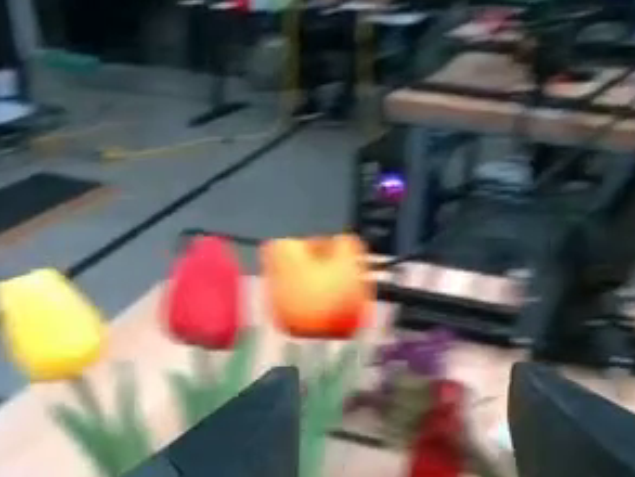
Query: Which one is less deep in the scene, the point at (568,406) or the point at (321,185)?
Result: the point at (568,406)
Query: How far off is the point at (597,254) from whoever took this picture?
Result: 0.72 meters
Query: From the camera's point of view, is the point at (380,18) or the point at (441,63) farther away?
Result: the point at (380,18)
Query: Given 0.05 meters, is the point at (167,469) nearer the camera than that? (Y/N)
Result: N
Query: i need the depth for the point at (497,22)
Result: 2.33 meters
